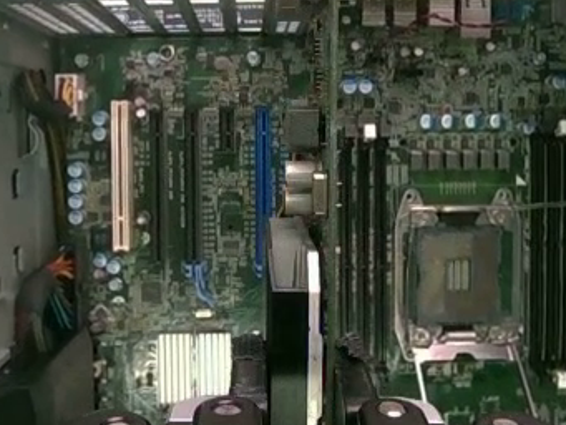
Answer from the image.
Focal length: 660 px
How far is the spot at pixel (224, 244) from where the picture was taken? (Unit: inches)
Around 15.3 in.
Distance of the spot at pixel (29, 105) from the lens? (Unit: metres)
The depth is 0.313 m.
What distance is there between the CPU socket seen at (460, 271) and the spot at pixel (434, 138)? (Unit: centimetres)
Approximately 8.1 cm.
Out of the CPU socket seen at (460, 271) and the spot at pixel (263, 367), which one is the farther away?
The CPU socket seen at (460, 271) is further.
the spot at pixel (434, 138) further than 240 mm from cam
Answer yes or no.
yes
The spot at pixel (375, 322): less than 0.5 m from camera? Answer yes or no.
yes
